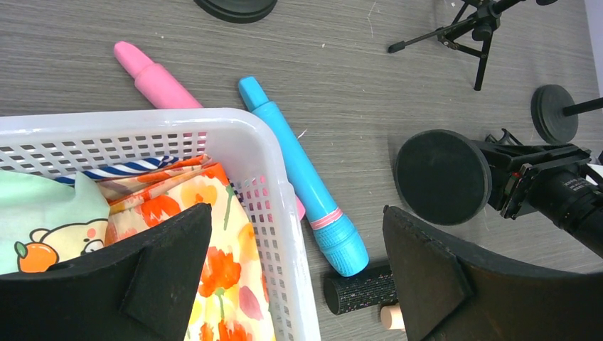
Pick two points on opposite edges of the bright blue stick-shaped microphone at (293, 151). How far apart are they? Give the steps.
Real size ≈ 22.5 cm
Opposite edges: (256, 80), (356, 273)
Apparent size = √((356 - 256)² + (273 - 80)²) = 217 px
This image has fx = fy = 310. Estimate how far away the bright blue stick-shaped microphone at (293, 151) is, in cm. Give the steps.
Distance from the camera = focal length · real size / apparent size = 310 · 22.5 / 217 = 32.1 cm
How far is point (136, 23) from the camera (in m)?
0.30
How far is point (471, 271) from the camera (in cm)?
7.2
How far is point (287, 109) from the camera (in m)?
0.35
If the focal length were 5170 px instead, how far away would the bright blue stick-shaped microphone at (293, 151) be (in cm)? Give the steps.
Distance from the camera = focal length · real size / apparent size = 5170 · 22.5 / 217 = 536.1 cm
